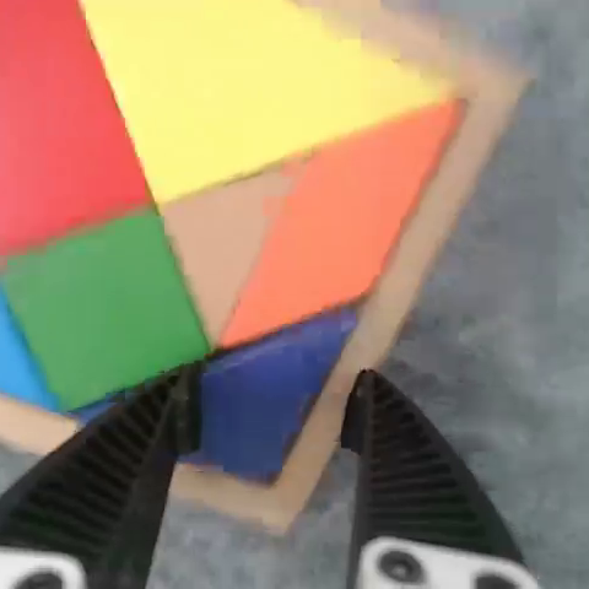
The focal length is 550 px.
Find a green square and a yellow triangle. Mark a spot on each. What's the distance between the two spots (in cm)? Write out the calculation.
Green square: at (102, 306), depth ≈ 12.1 cm
Yellow triangle: at (230, 86), depth ≈ 11.9 cm
Difference across the image ≈ 5.5 cm
Depth difference = 12.1 - 11.9 = 0.2 cm
Total distance = √(difference across the image² + depth difference²) = √(5.5² + 0.2²) = 5.5 cm
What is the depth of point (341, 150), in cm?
12.4
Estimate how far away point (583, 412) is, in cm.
14.5
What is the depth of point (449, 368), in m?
0.137
